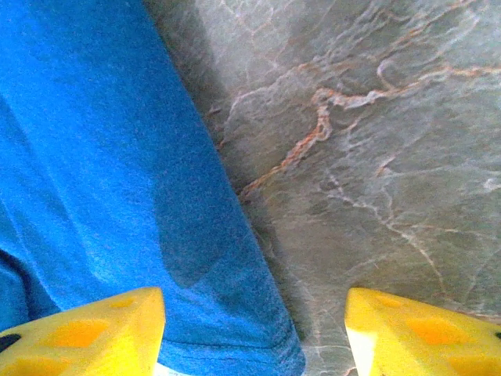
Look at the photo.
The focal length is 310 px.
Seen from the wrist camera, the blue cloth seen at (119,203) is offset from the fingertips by 3.4 cm to the left.
